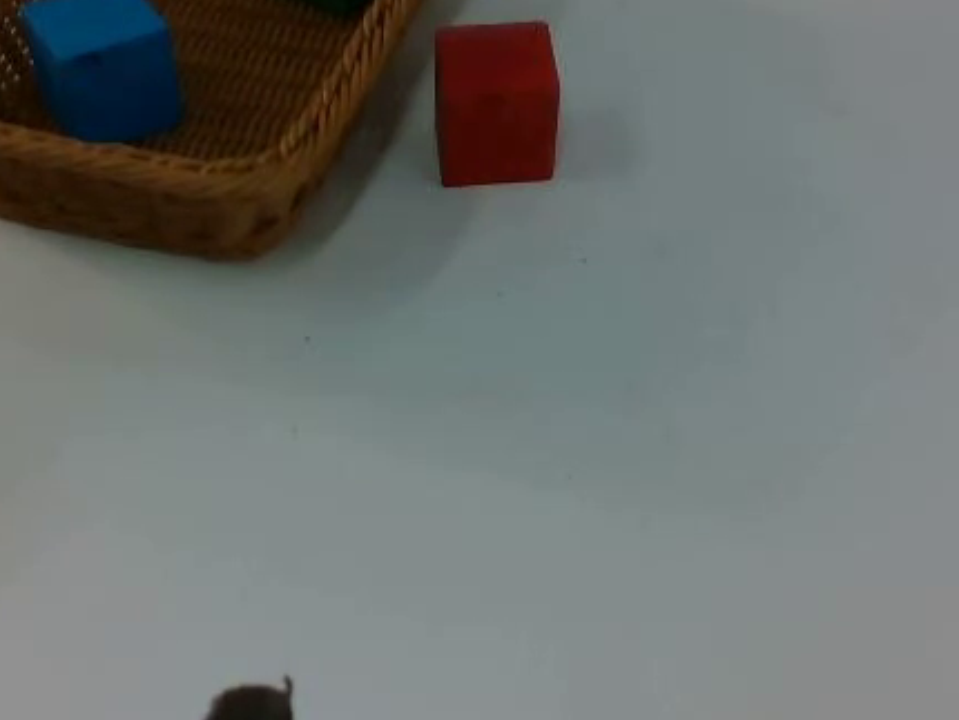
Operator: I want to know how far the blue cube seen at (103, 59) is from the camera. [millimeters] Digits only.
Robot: 569
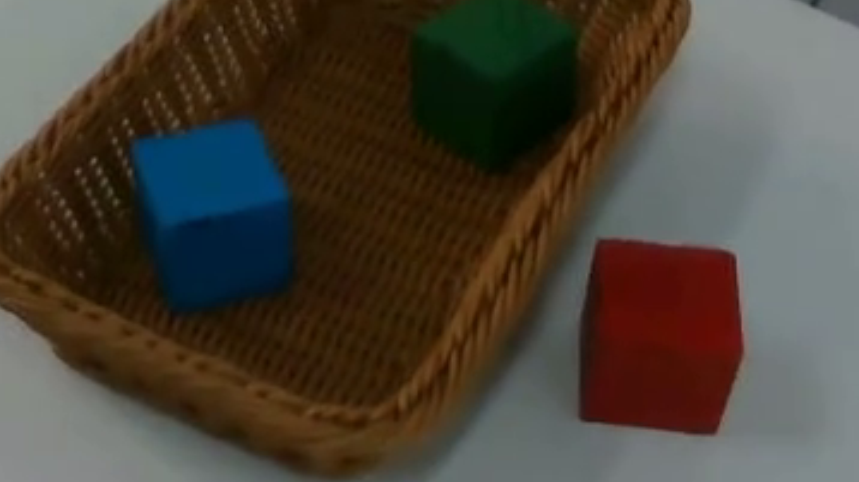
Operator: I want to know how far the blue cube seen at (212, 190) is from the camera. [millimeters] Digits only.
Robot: 545
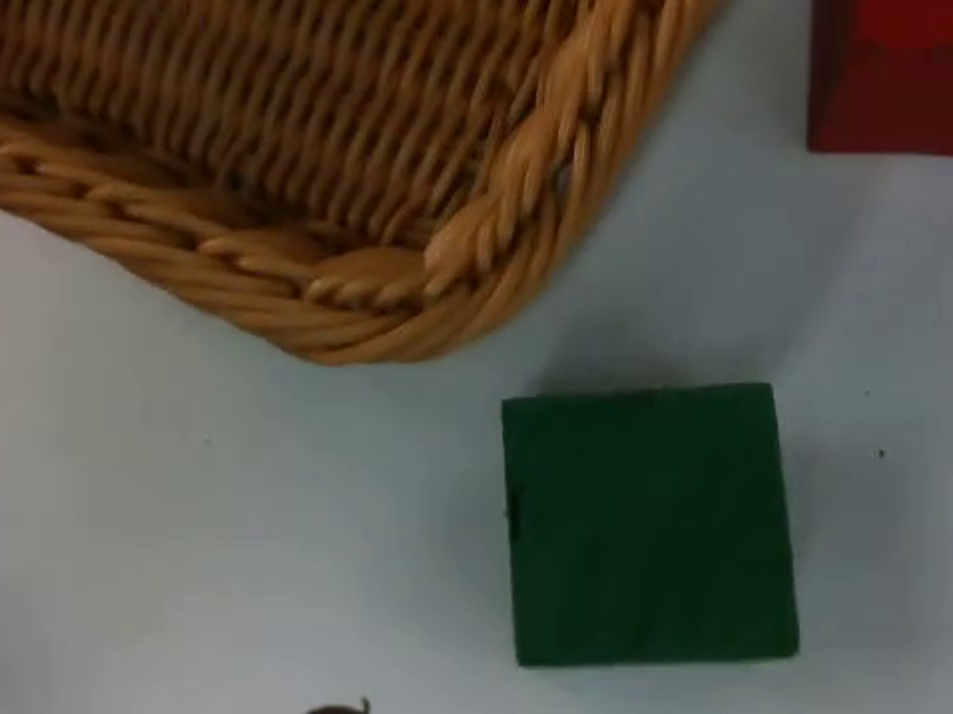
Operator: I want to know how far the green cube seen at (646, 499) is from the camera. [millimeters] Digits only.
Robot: 215
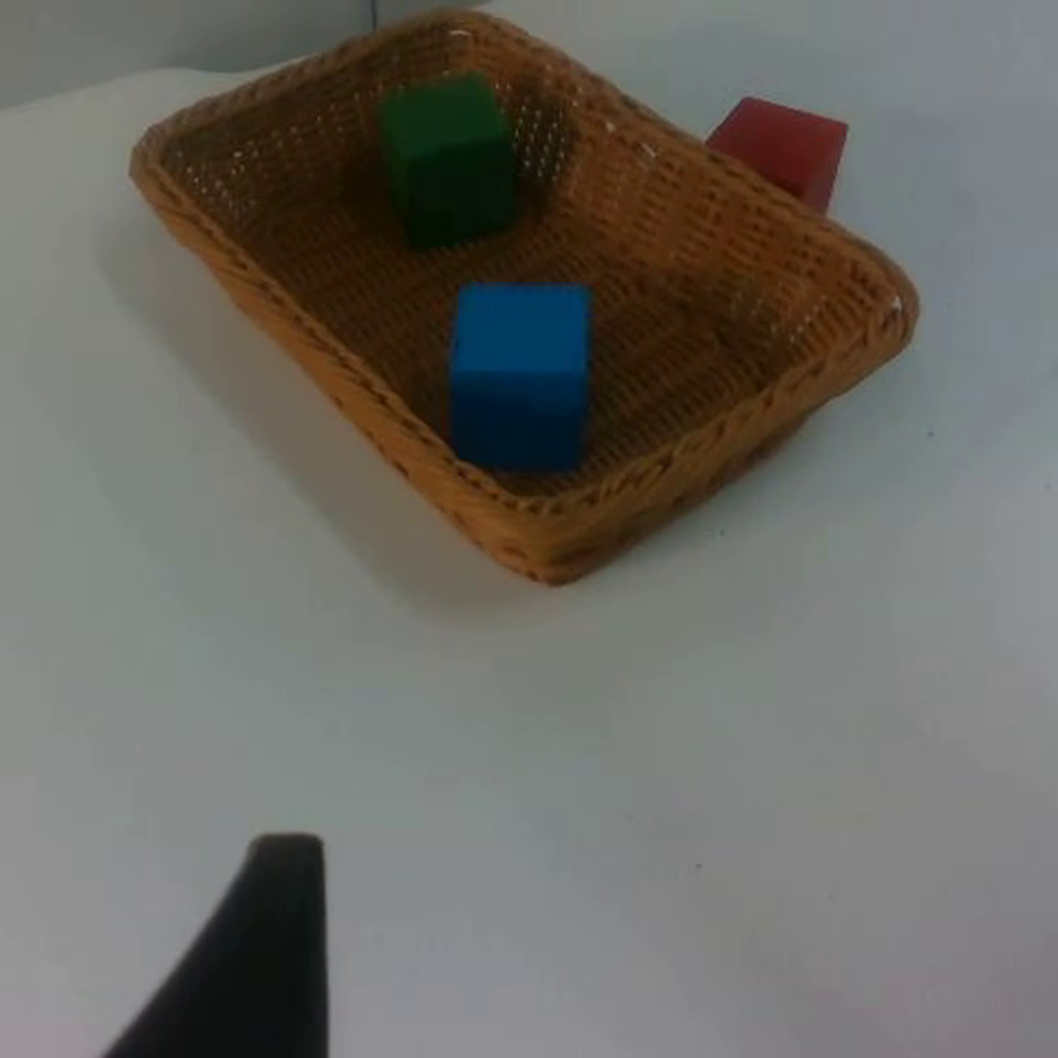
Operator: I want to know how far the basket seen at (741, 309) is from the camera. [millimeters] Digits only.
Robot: 549
